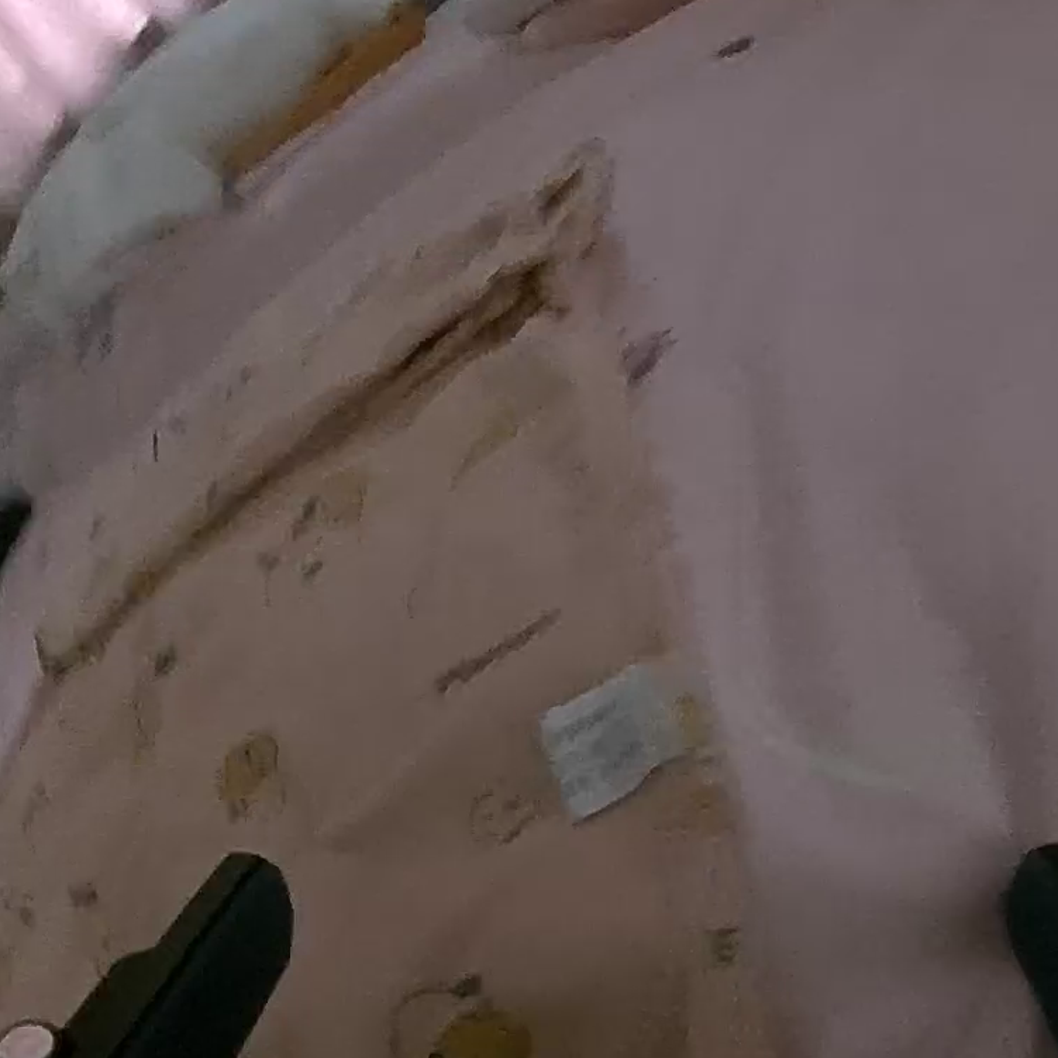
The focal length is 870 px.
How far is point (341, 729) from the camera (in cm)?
17.5
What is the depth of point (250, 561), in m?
0.256
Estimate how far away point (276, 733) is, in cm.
18.7
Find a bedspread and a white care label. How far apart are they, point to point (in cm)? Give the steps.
Bedspread: at (1005, 402), depth: about 13.9 cm
White care label: at (610, 747), depth: about 13.5 cm
Offset across the image: about 8.9 cm
Depth offset = 13.9 - 13.5 = 0.4 cm
Distance = sqrt(offset across the image^2 + depth offset^2) = sqrt(8.9^2 + 0.4^2) = 8.9 cm
